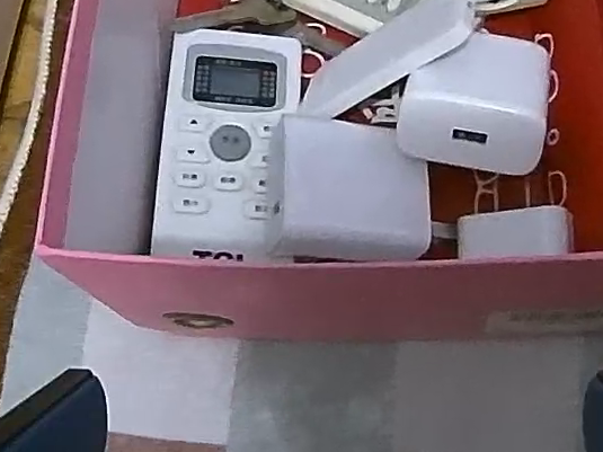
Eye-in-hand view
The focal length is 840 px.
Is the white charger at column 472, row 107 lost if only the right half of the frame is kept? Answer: no
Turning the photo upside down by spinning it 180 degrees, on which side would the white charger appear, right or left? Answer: left
